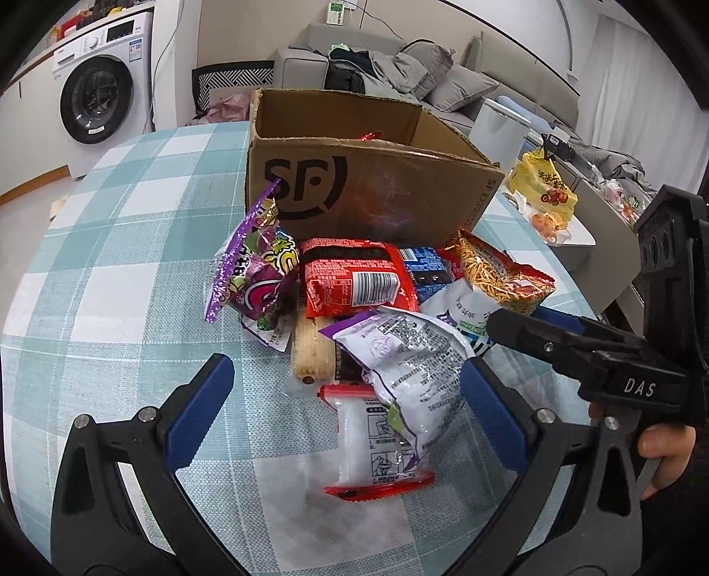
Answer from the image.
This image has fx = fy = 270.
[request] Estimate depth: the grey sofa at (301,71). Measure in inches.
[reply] ~42.0 inches
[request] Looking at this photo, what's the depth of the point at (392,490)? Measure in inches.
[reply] ~5.4 inches
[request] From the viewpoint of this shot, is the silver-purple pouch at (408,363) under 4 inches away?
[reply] no
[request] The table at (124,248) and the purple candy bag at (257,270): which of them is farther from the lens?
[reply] the table
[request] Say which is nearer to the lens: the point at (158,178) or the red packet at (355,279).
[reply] the red packet at (355,279)
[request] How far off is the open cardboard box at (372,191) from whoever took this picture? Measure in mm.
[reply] ~227 millimetres
